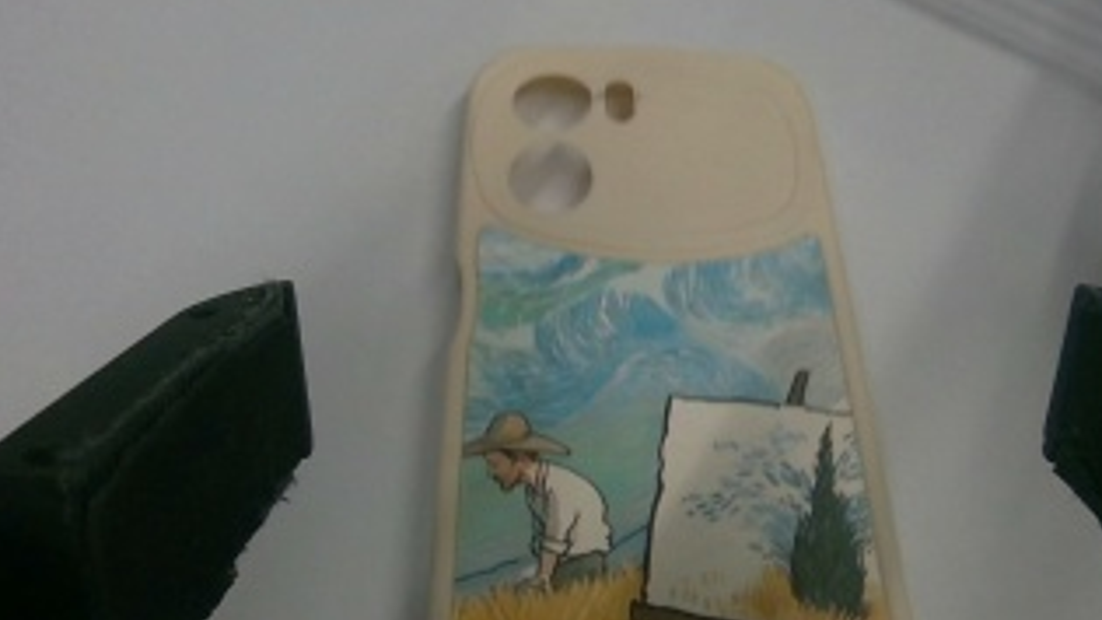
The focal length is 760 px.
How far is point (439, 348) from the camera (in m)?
0.156
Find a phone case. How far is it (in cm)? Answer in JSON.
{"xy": [666, 544], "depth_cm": 12.9}
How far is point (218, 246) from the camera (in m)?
0.162
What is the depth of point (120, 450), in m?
0.059
